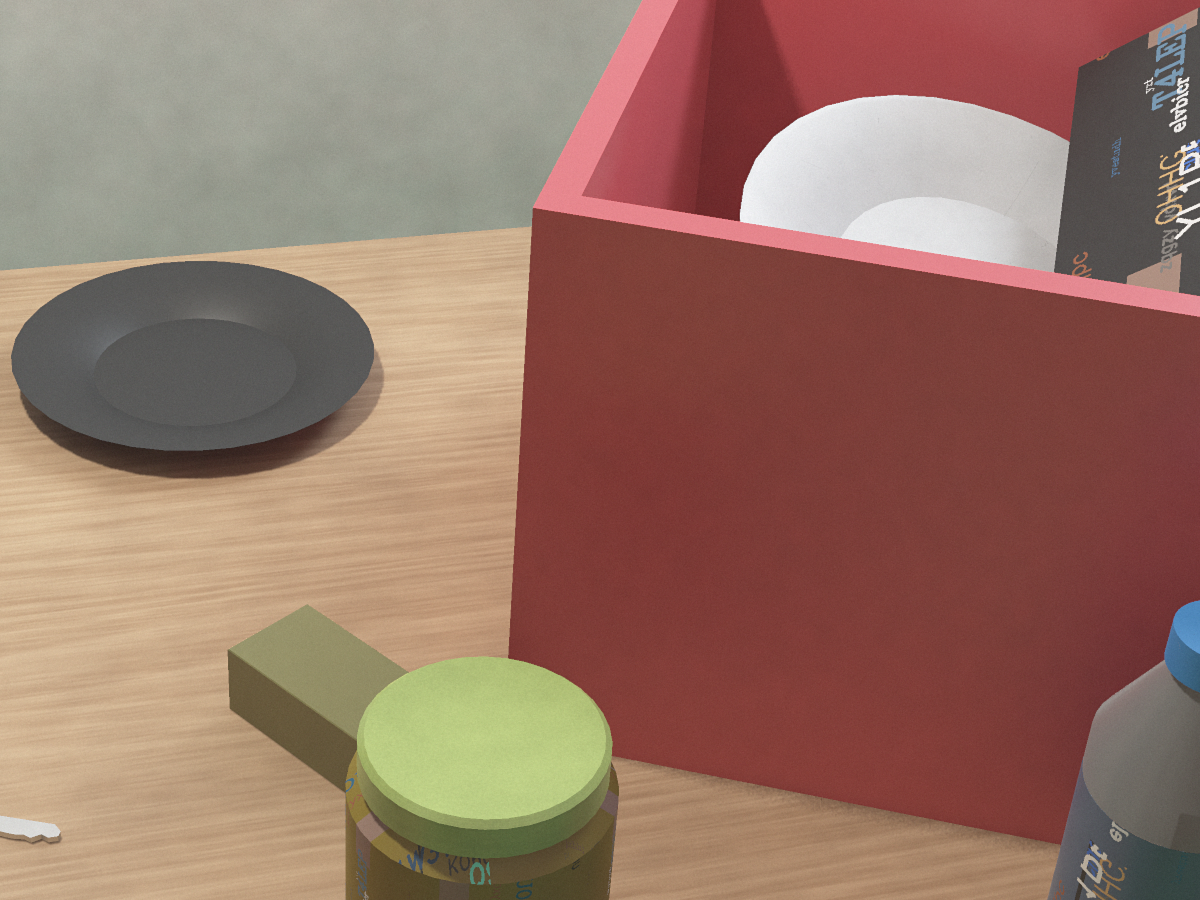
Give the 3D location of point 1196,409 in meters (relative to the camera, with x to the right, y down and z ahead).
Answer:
(0.184, -0.013, 0.686)

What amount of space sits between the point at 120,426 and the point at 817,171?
0.32 m

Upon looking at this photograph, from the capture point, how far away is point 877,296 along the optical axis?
0.69 m

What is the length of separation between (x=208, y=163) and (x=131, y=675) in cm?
53.3

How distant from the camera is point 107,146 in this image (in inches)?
50.29

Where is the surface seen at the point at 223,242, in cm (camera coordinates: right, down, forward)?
(-22.6, -12.4, 133.3)

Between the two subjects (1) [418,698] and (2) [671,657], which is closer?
(1) [418,698]

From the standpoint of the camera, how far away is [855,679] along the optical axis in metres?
0.77

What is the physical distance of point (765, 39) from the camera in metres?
0.96

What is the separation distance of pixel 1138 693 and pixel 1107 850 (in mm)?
50

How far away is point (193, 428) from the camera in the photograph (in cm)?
95.9

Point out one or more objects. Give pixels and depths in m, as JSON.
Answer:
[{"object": "plate", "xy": [192, 355], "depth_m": 1.014}]

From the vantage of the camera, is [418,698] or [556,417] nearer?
[418,698]

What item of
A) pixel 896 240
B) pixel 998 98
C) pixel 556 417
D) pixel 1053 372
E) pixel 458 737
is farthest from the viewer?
pixel 998 98

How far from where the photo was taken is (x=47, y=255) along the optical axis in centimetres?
130.5

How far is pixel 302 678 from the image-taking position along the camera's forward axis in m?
0.80

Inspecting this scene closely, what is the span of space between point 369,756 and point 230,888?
14.3cm

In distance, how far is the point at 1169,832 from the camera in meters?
0.66
